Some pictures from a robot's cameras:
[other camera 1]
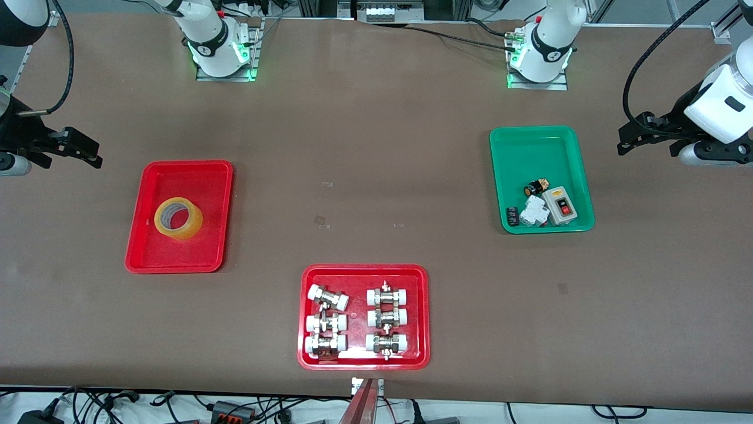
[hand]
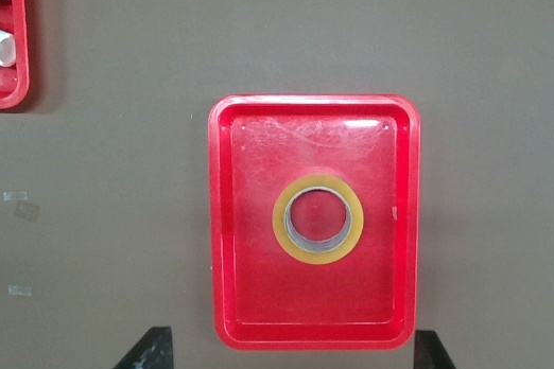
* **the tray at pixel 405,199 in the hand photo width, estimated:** 0.27 m.
